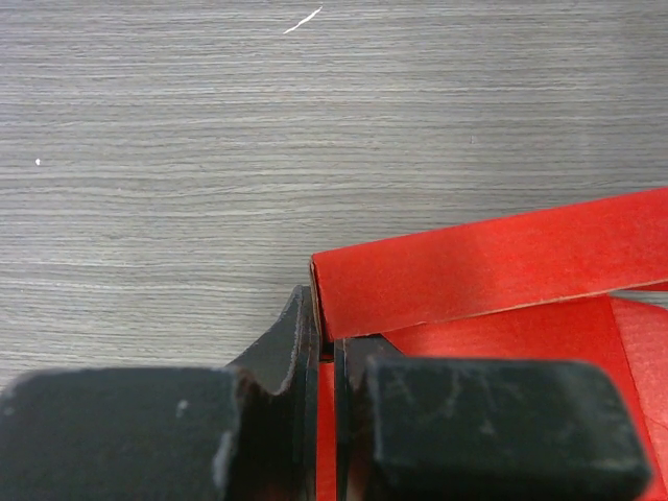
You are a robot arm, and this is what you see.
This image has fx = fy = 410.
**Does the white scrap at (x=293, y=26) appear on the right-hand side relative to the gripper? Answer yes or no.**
no

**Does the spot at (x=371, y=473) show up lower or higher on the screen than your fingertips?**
lower

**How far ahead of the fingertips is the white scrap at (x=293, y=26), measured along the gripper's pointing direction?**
15.4cm

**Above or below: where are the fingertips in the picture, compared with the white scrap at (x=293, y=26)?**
below

